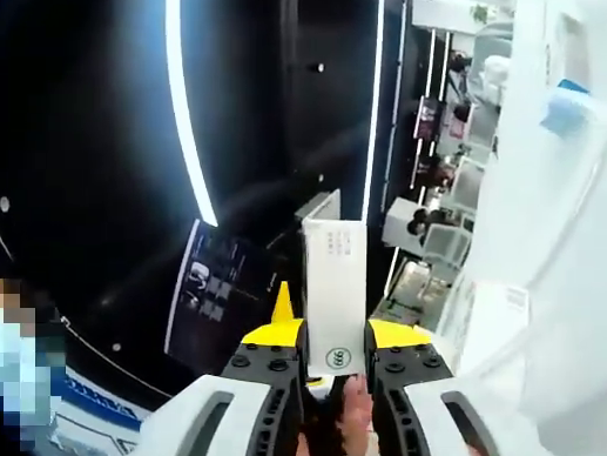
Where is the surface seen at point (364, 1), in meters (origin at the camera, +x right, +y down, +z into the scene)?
(0.812, -3.509, 2.591)

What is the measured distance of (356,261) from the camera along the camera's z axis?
114mm

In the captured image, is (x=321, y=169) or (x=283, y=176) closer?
(x=283, y=176)

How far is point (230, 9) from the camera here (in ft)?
5.077

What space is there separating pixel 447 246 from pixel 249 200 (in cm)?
227.8

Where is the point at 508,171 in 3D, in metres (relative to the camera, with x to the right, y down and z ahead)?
(0.466, -0.125, 0.416)

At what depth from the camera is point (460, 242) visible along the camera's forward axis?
92.33 inches

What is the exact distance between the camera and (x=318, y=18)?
2267mm

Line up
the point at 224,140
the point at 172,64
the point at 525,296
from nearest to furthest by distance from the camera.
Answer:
the point at 525,296 < the point at 172,64 < the point at 224,140

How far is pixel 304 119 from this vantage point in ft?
9.264

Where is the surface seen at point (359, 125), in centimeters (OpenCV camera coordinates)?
(87.6, -164.0, 366.6)

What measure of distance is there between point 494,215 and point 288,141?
258.9cm

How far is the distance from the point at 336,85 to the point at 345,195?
5.955 feet

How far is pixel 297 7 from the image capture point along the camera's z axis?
1998 millimetres

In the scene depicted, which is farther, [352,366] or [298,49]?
[298,49]

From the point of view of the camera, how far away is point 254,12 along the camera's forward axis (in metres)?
1.716

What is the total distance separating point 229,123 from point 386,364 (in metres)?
2.417

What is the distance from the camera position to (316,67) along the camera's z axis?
8.548ft

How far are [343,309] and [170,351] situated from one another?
3.299 ft

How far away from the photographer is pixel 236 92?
204.2 cm

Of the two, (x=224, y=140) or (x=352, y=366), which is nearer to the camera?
(x=352, y=366)

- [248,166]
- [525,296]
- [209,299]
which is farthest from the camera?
[248,166]

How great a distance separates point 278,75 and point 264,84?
0.701 feet
